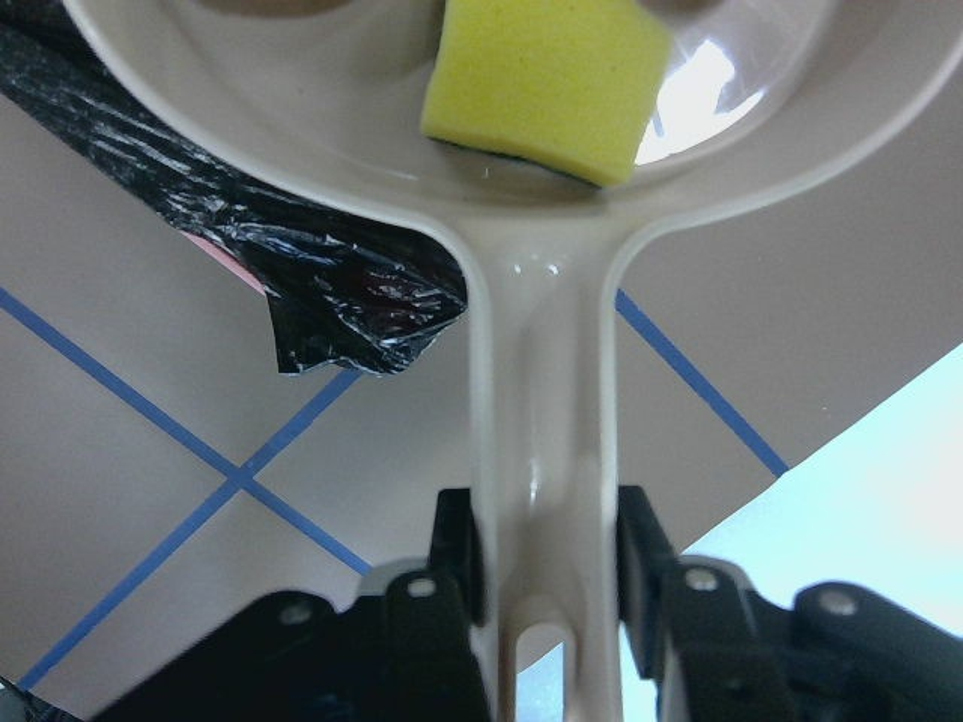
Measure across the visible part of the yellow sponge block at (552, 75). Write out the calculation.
Real size ≈ 5.5 cm
Edge pixels: (440, 48), (653, 101)
Apparent size = sqrt((653 - 440)^2 + (101 - 48)^2) = 219 px
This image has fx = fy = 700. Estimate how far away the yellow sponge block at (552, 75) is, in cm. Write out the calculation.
Depth = focal length * real size / apparent size = 700 * 5.5 / 219 = 17.6 cm
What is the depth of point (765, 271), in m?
0.392
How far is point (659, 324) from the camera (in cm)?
40.1
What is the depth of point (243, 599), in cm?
45.7
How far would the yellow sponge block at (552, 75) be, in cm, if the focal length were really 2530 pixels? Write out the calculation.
Depth = focal length * real size / apparent size = 2530 * 5.5 / 219 = 63.5 cm
